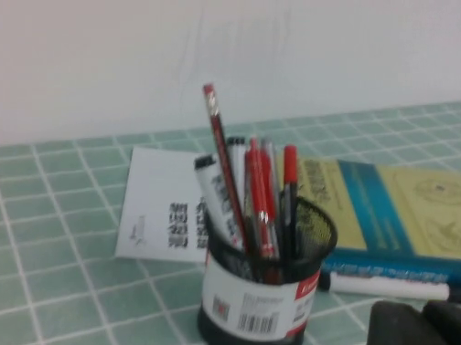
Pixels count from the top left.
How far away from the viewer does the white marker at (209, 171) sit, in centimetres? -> It's roughly 35 centimetres from the lens.
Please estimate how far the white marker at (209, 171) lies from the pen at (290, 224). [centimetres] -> They're about 7 centimetres apart.
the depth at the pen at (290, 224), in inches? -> It's 15 inches away.
